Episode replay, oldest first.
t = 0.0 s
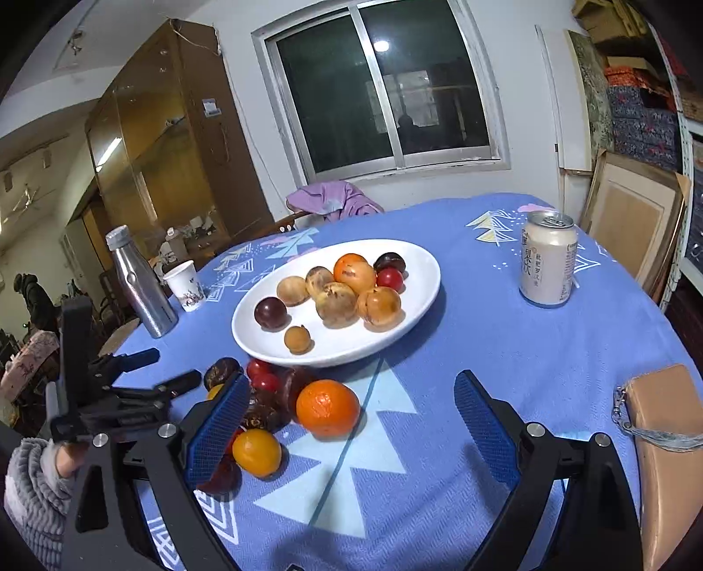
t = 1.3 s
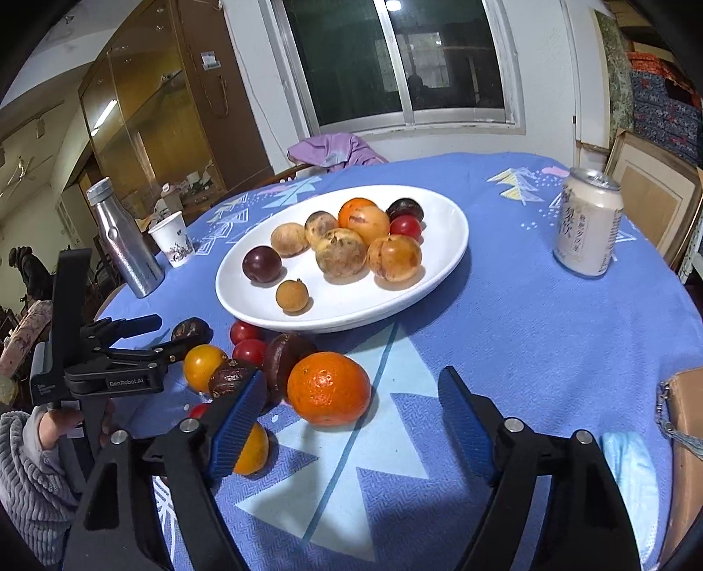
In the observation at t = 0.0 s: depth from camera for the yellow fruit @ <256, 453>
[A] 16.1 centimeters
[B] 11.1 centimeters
[A] 16.1 centimeters

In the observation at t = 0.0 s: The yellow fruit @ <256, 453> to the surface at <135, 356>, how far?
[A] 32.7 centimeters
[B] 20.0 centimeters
[B] 20.0 centimeters

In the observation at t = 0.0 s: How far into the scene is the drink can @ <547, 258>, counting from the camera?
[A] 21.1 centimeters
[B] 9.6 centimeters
[A] 21.1 centimeters

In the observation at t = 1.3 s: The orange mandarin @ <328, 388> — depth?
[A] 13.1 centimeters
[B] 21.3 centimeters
[A] 13.1 centimeters

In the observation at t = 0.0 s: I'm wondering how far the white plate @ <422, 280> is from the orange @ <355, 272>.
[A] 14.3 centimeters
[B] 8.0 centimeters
[B] 8.0 centimeters

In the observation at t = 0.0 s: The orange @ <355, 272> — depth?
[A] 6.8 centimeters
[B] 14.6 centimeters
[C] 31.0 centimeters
[C] 31.0 centimeters

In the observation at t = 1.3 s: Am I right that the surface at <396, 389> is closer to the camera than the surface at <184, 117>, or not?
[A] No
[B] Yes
[B] Yes

